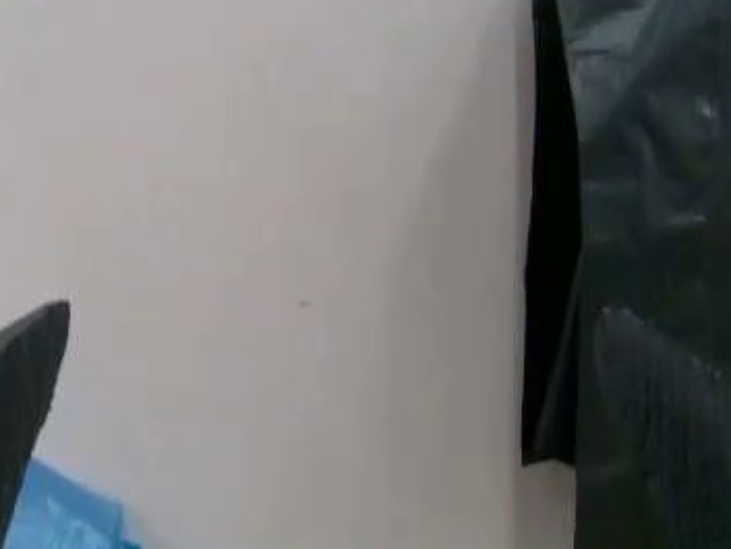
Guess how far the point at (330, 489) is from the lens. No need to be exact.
about 0.48 meters
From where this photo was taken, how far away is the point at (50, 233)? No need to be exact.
about 0.44 meters
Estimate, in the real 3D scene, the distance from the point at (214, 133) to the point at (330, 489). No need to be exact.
about 0.21 meters
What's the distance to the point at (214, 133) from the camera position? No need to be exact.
about 0.44 meters
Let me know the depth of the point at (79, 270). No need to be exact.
about 0.45 meters
